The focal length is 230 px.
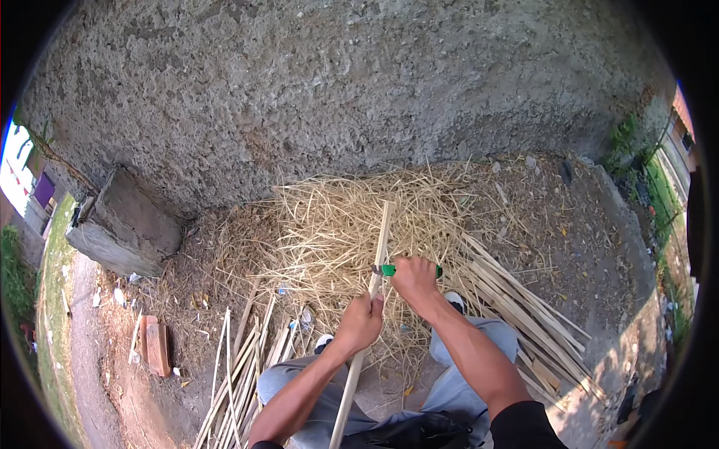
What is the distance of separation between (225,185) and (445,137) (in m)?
1.008

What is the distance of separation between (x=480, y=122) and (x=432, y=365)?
1037 millimetres

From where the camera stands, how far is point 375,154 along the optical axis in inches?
37.52

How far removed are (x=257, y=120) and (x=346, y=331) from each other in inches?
28.27

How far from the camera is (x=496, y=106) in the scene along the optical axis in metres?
0.764

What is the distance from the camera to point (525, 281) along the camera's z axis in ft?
2.698

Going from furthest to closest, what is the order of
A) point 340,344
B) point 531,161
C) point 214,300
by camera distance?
point 531,161 → point 214,300 → point 340,344

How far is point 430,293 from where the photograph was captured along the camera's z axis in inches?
15.53

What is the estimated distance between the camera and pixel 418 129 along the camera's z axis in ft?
2.826

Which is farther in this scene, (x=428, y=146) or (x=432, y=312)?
(x=428, y=146)

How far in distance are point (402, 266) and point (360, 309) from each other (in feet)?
0.382

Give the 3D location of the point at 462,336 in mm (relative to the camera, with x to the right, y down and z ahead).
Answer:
(185, 186, 322)

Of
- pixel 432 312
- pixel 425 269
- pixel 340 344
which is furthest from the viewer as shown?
pixel 425 269

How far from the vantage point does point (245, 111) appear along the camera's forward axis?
65.0 centimetres

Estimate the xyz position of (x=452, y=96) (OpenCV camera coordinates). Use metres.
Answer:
(0.387, -0.494, 0.727)

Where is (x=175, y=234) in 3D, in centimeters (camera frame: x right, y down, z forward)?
(-93.9, 5.0, 96.6)

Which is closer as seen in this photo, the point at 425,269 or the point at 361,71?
the point at 425,269

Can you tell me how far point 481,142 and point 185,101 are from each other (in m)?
1.267

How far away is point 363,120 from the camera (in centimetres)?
79.7

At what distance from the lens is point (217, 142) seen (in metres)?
0.730

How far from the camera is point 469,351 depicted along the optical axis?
0.985 feet

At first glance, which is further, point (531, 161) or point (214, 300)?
point (531, 161)

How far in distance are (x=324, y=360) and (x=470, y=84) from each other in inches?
38.05
